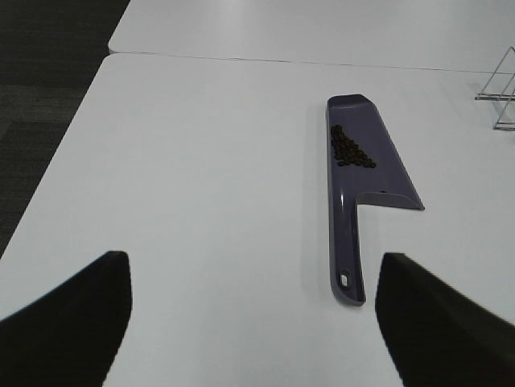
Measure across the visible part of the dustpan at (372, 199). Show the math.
Actual span ~ 10.9 cm
Opposite edges: (328, 201), (419, 198)
Apparent span = sqrt((419 - 328)**2 + (201 - 198)**2) = 91 px
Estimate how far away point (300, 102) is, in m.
0.58
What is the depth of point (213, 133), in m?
0.53
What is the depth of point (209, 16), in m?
0.73
